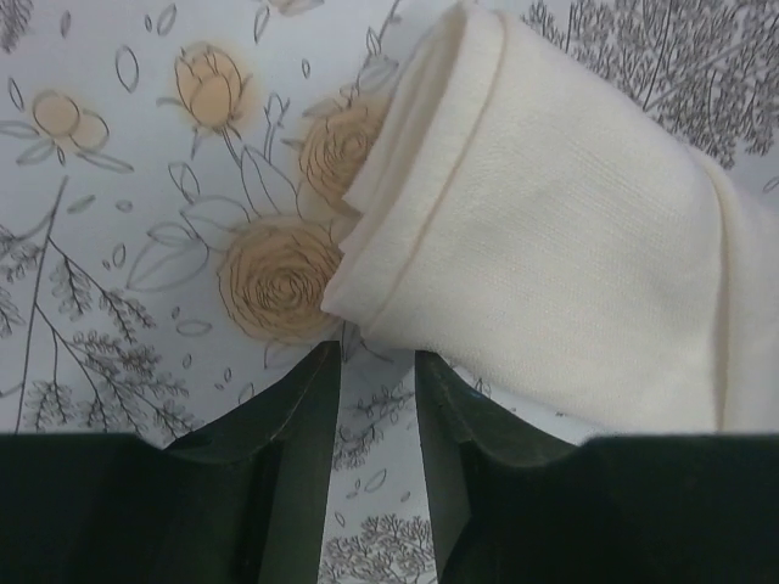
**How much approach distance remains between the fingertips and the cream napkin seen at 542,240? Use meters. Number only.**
0.015

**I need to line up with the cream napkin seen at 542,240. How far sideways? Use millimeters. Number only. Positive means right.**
+46

